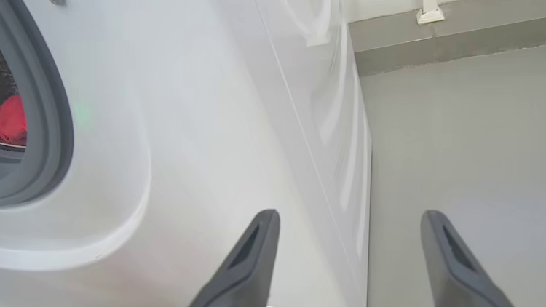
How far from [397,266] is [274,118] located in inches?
13.16

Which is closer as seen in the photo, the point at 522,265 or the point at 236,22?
the point at 236,22

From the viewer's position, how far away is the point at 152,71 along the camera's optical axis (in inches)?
8.16

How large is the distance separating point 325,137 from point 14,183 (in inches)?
10.44

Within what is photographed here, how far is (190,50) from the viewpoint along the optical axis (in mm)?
193

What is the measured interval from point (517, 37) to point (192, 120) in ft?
2.69

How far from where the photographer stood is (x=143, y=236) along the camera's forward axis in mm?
313

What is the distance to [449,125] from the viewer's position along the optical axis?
2.096 ft

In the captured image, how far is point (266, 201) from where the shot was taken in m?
0.25

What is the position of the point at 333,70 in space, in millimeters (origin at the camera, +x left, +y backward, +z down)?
(-67, -397, -92)

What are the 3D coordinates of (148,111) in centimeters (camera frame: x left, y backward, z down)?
(7.2, -22.7, -2.4)

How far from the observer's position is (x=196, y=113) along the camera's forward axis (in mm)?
218

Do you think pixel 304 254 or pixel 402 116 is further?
pixel 402 116

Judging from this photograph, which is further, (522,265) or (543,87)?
(543,87)

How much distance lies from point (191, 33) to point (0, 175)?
0.955ft

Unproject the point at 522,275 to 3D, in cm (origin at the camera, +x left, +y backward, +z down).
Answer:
(-29.8, -38.1, 14.8)

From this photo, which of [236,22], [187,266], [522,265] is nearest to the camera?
[236,22]

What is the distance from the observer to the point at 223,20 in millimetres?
181

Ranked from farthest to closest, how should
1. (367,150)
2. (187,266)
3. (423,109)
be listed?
(423,109) > (367,150) > (187,266)

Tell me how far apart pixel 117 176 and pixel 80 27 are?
118 millimetres

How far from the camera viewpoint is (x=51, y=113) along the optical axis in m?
0.27

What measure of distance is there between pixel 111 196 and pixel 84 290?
15.6cm

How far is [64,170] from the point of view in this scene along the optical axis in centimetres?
31.3
